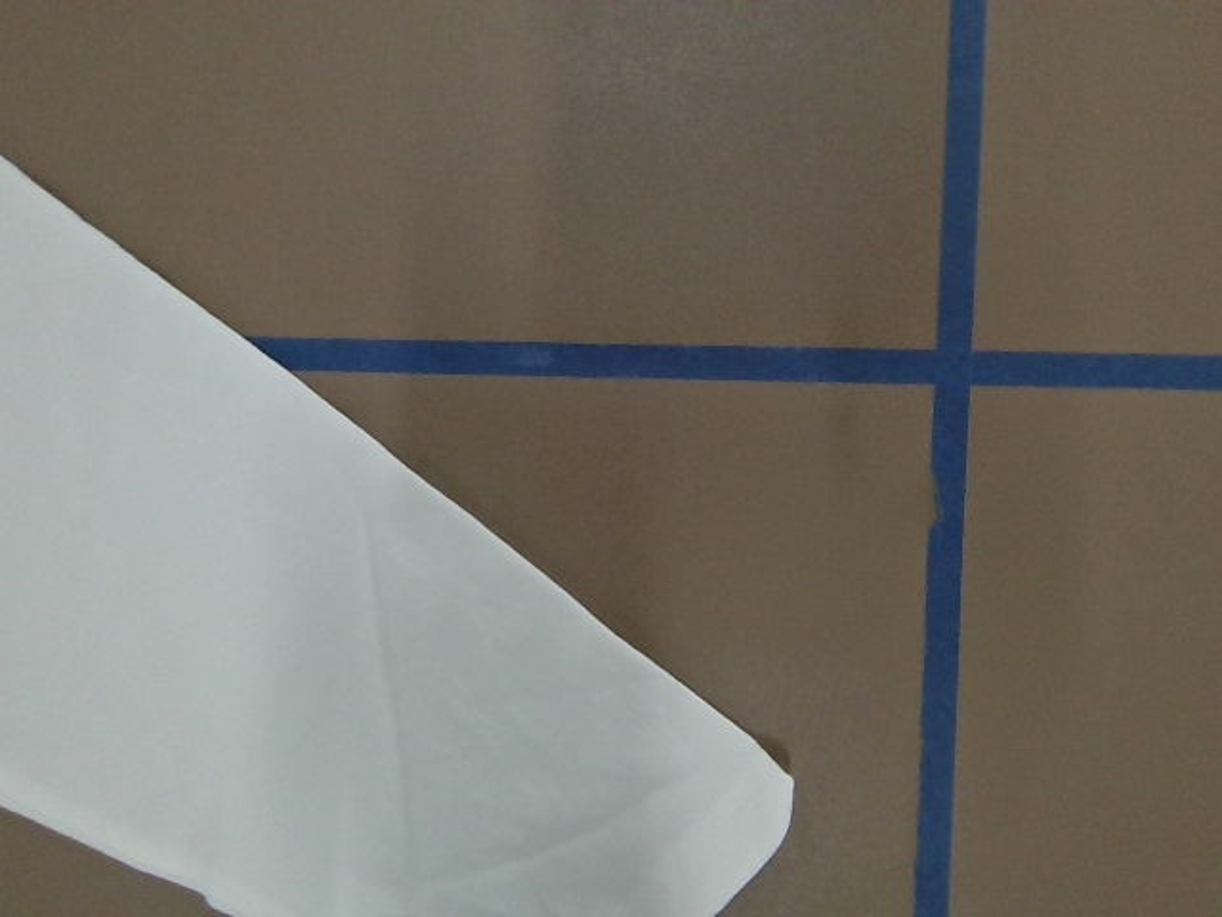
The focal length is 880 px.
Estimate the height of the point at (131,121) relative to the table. 0.0 inches.
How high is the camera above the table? 10.2 inches.
